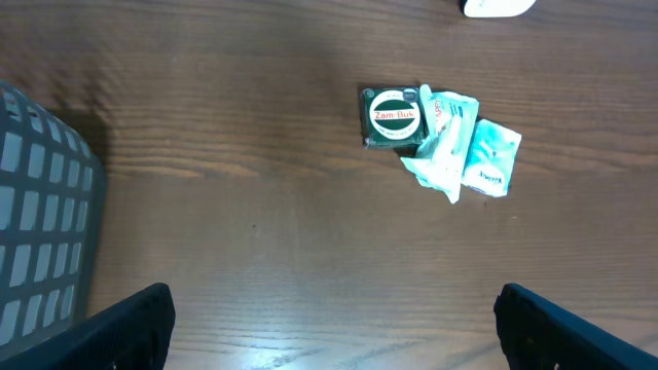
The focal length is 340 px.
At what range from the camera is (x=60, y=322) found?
11.10 inches

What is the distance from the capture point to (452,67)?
40.7 centimetres

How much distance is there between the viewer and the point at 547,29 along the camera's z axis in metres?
0.430

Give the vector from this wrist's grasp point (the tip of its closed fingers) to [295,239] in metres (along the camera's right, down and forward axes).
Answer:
(-0.037, 0.024, 0.260)

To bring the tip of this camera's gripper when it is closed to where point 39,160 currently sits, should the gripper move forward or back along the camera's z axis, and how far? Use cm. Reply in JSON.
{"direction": "forward", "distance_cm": 13.3}

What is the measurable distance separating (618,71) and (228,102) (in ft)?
1.625

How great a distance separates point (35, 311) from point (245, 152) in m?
0.216

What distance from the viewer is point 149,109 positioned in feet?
1.189

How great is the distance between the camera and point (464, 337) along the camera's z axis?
1.170ft

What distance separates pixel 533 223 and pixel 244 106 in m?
0.358

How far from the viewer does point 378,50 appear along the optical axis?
40.0 centimetres

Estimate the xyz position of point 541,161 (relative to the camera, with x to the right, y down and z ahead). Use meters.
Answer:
(0.252, -0.029, 0.398)

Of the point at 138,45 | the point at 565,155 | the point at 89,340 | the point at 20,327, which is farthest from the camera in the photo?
the point at 565,155

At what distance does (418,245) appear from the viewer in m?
0.368

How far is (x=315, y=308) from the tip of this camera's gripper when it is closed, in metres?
0.269

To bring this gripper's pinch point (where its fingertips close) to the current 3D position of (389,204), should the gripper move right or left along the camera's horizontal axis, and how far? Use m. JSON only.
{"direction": "right", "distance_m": 0.065}

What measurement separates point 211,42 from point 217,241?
0.742 feet

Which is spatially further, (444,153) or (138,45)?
(138,45)

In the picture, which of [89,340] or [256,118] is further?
[256,118]

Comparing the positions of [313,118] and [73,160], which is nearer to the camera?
[73,160]

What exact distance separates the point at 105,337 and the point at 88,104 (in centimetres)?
37.9

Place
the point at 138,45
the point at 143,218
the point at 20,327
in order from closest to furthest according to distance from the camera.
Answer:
the point at 20,327
the point at 143,218
the point at 138,45

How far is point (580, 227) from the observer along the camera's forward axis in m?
0.390

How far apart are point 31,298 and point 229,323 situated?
0.161 metres

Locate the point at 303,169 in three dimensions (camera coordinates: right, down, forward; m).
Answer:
(-0.030, -0.019, 0.369)

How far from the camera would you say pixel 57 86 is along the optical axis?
0.356 meters

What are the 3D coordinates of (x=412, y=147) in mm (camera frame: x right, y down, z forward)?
(93, -44, 382)
